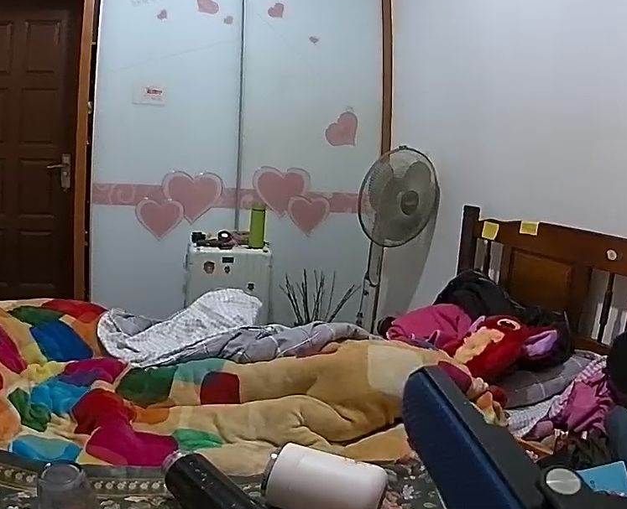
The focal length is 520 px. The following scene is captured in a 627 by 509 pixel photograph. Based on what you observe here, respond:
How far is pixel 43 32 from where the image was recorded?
7.911 feet

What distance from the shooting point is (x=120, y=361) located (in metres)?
1.057

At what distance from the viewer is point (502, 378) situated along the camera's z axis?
4.185ft

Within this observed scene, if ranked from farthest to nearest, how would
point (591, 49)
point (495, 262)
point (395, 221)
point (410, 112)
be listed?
1. point (410, 112)
2. point (395, 221)
3. point (495, 262)
4. point (591, 49)

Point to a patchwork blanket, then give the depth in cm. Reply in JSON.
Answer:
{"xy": [104, 389], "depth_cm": 90.6}

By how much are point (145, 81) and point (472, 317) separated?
5.552ft

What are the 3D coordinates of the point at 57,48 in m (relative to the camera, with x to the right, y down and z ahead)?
(-1.385, -1.163, 2.456)

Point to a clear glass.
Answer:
[64, 490]

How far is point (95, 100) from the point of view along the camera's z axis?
2.088 metres

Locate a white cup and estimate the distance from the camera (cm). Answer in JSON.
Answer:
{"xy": [326, 485], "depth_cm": 53.6}

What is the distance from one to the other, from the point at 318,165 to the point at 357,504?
6.895 ft

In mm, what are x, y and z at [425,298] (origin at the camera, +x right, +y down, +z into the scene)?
(516, 201, 2311)

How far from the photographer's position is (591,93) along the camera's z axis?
1.358 meters

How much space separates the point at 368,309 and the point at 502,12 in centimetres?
142.8

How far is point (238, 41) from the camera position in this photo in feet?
7.444

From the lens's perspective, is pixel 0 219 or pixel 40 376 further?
pixel 0 219

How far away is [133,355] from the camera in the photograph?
3.687 ft

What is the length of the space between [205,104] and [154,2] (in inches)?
21.65

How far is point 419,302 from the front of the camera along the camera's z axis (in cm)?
236.6

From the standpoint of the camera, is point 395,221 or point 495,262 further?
point 395,221
